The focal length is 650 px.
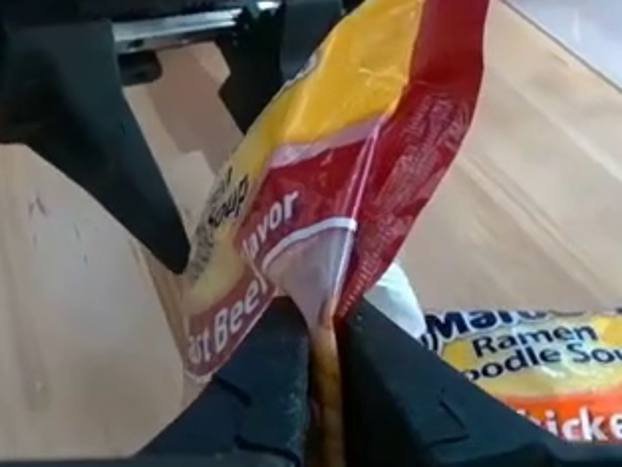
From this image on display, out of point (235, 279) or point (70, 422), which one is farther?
point (70, 422)

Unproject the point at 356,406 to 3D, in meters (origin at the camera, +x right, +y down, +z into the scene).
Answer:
(0.005, 0.022, 0.082)

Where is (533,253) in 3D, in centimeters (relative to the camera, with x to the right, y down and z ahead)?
(9.4, 0.8, 28.5)

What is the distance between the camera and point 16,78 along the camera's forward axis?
0.172m

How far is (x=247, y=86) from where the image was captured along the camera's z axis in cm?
24.2

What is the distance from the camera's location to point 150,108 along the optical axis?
0.344 meters

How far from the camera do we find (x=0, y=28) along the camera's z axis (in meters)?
0.162

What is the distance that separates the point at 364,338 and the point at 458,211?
8.74 inches

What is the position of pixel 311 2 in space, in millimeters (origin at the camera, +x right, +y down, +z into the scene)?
(-1, -80, 222)

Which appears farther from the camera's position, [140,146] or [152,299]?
[152,299]

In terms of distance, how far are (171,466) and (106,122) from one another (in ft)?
0.525

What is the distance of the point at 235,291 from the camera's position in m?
0.108

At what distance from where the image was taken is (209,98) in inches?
13.82

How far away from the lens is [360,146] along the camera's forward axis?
103mm

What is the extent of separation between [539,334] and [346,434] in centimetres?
13.8

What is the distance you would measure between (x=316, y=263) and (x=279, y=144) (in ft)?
0.071

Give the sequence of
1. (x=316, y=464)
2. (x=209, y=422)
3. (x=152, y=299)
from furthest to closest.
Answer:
(x=152, y=299) → (x=316, y=464) → (x=209, y=422)

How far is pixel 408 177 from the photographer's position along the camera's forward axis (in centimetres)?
10.6

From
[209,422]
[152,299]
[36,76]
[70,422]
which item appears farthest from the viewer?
[152,299]

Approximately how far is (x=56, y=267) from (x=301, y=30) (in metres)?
0.142

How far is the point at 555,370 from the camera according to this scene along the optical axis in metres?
0.195

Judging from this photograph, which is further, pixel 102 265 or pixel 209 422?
pixel 102 265

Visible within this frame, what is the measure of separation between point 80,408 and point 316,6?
16.5 cm
